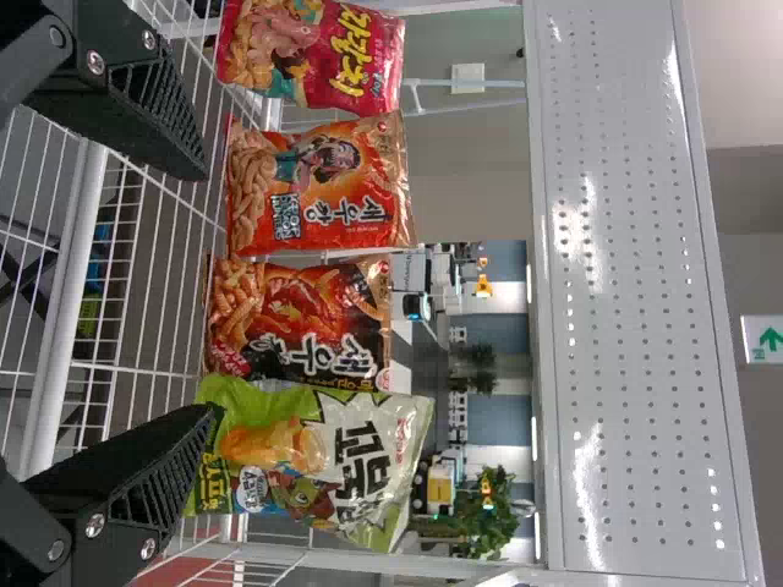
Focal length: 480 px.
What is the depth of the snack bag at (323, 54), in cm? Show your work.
Physical size: about 22.2 cm
Edge pixels: (219, 38), (402, 66)
Size in the image = sqrt((402 - 219)^2 + (66 - 38)^2) = 185 px
Distance from the camera = focal length * physical size / size in the image = 480 * 22.2 / 185 = 57.6 cm
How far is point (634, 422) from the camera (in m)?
0.49
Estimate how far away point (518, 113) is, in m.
1.70
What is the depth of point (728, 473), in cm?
46.7
